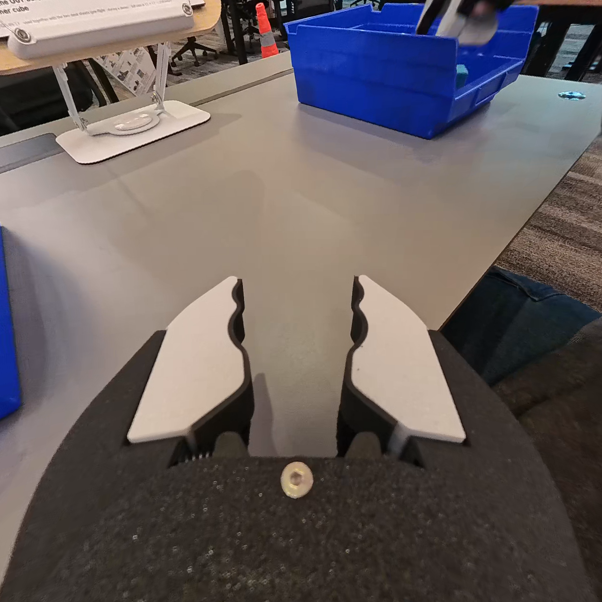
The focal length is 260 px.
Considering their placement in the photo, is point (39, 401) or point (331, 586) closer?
point (331, 586)

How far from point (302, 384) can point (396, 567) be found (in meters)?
0.128

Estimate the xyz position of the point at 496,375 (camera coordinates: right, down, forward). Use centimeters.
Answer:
(20.7, 7.8, 27.8)

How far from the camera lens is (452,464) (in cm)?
5.5

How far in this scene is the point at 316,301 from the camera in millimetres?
205

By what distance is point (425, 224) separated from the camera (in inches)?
9.86

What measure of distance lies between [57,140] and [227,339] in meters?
0.584

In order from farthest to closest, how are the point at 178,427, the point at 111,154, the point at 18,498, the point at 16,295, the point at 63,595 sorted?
1. the point at 111,154
2. the point at 16,295
3. the point at 18,498
4. the point at 178,427
5. the point at 63,595

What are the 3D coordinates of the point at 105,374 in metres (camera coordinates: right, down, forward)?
(-0.133, 0.050, 0.179)

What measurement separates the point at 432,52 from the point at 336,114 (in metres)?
0.175

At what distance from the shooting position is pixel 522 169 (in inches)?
11.61

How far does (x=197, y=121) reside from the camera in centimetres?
44.4

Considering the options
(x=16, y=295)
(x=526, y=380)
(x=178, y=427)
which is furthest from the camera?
(x=526, y=380)

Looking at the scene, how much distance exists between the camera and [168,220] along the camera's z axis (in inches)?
11.12

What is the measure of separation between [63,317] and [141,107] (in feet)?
1.633

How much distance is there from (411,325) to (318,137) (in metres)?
0.384

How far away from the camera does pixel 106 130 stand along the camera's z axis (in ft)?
1.417

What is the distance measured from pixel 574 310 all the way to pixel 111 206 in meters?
0.564

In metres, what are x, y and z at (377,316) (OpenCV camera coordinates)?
(0.028, 0.006, 0.096)

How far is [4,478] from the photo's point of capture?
0.147 m

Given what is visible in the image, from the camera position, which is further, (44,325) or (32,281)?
(32,281)

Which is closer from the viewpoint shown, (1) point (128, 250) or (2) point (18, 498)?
(2) point (18, 498)

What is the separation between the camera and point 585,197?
1.376 meters
